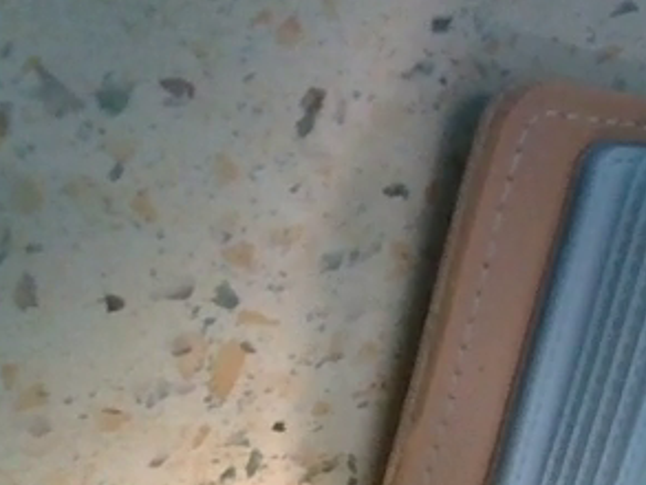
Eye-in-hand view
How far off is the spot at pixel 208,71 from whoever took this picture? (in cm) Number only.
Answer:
7
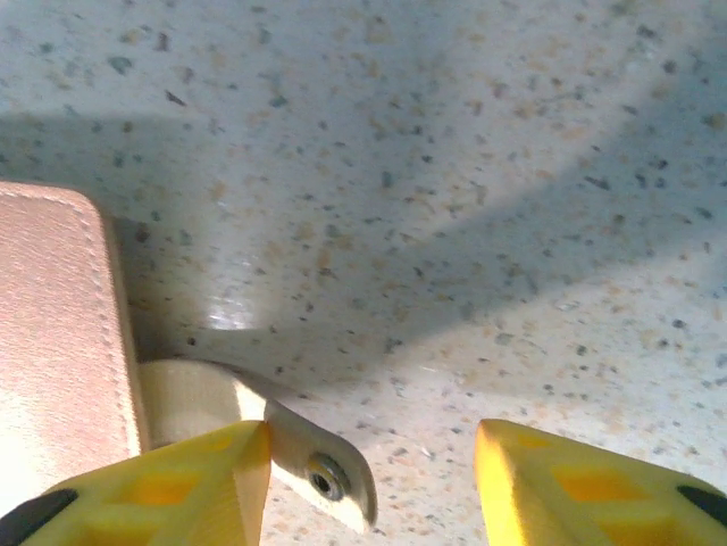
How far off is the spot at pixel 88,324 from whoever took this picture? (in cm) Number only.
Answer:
10
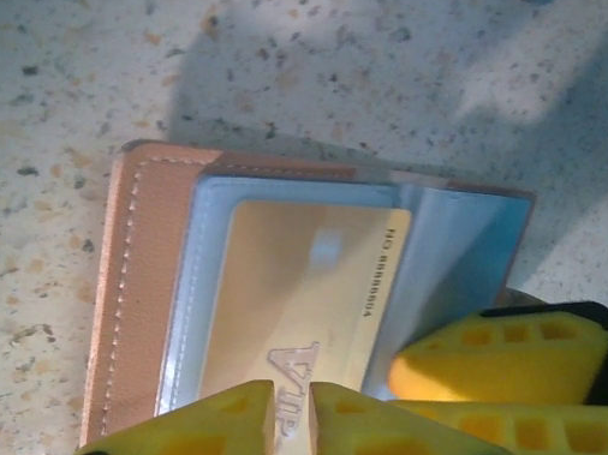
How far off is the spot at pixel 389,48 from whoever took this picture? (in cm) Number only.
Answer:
12
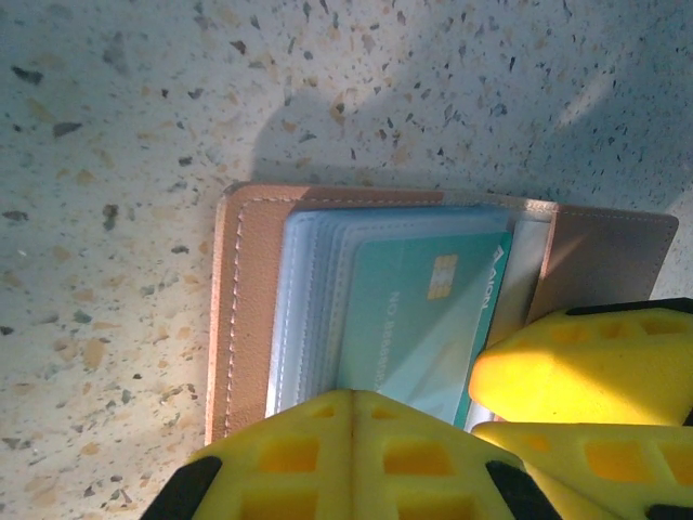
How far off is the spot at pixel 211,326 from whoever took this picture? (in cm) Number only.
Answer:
8
